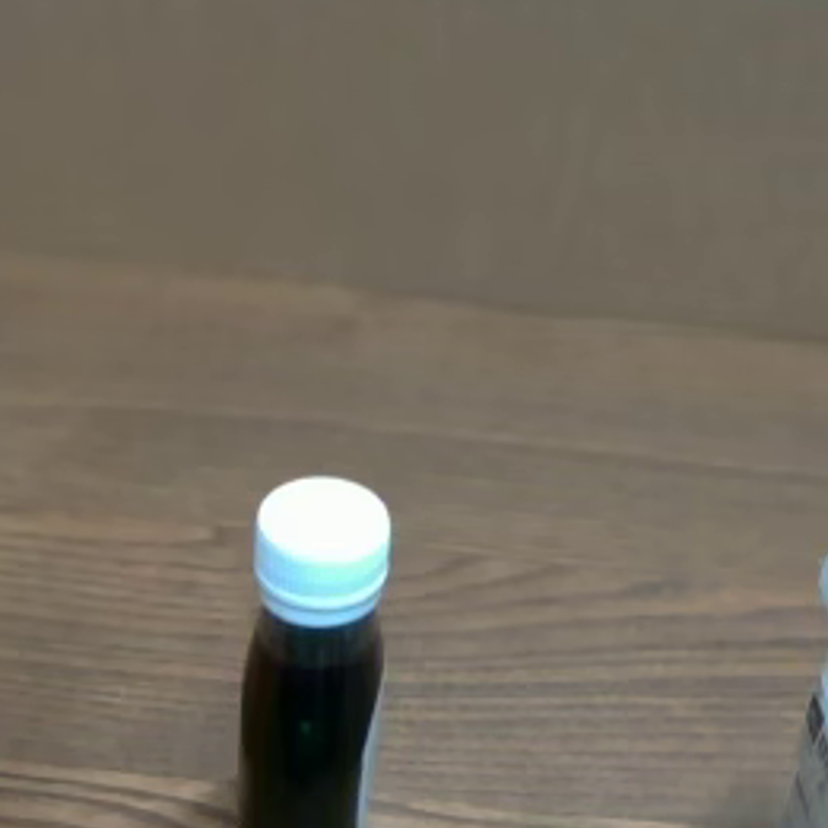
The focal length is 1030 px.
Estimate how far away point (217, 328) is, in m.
0.548
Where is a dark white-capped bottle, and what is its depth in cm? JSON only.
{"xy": [322, 521], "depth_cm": 22.3}
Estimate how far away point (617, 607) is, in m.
0.382
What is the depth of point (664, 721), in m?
0.335
